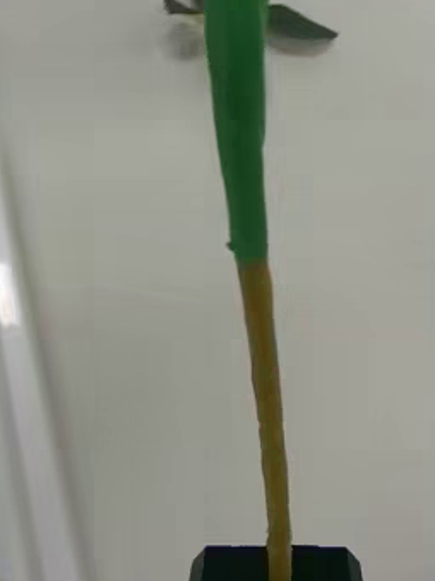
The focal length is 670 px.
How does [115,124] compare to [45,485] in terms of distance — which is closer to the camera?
[45,485]

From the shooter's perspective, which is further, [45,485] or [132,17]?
[132,17]

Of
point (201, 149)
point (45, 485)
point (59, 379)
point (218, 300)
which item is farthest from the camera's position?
point (201, 149)

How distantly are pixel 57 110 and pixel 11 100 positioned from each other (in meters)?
0.028

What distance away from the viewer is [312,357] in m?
0.402

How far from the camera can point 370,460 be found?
38.3 centimetres

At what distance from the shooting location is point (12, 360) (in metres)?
0.316

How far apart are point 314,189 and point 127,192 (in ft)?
0.423

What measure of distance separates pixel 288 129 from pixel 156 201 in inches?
4.78

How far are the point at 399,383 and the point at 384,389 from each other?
0.040ft

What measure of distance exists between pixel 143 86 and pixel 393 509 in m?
0.312

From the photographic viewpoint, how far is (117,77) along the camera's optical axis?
17.98 inches

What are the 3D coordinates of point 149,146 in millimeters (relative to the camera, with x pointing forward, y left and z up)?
(439, 44, 95)

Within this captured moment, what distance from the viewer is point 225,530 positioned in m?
0.347

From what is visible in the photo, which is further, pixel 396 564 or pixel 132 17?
pixel 132 17

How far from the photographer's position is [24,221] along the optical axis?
392 mm

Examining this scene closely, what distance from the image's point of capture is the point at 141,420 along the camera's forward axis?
36.0 cm

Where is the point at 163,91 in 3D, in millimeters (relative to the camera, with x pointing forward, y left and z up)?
(462, 37, 138)

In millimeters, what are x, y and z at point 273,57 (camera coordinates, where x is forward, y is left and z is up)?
(508, -43, 182)

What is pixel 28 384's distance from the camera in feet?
1.028

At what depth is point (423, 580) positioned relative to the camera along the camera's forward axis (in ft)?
1.185

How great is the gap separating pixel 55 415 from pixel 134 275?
90 mm

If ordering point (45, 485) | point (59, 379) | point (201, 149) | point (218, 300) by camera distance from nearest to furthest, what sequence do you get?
point (45, 485) < point (59, 379) < point (218, 300) < point (201, 149)
